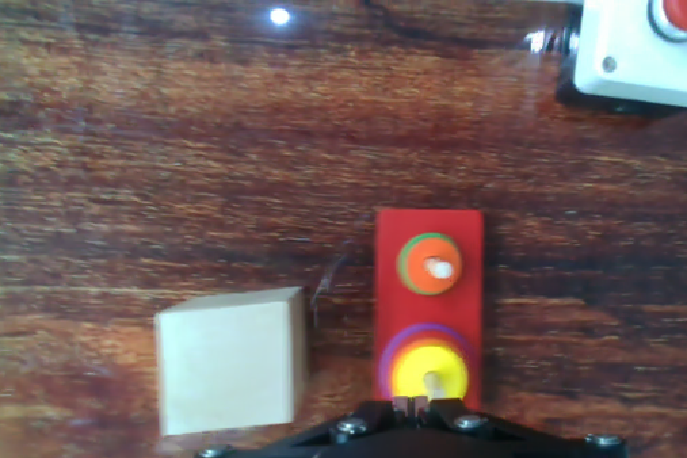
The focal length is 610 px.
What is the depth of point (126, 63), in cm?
33.9
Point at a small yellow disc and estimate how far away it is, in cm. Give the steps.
Location: (435, 359)
Opposite edges: (393, 369), (466, 372)
Apparent size = sqrt((466 - 393)^2 + (372 - 369)^2) = 73 px
Actual size ≈ 3.8 cm
Depth = focal length * actual size / apparent size = 610 * 3.8 / 73 = 31.8 cm
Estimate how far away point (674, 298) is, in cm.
37.0
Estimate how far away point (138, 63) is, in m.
0.340
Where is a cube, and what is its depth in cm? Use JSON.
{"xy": [231, 336], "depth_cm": 28.8}
